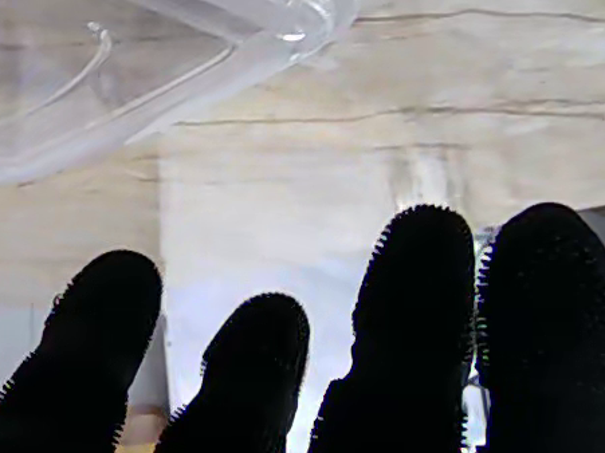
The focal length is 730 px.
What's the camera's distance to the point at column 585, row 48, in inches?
~8.4 in
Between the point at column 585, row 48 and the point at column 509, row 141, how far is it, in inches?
~3.1 in
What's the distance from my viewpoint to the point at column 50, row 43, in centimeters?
~16.3 cm
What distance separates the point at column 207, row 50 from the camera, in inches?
~7.0 in
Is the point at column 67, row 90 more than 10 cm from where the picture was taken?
yes
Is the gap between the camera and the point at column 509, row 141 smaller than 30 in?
yes
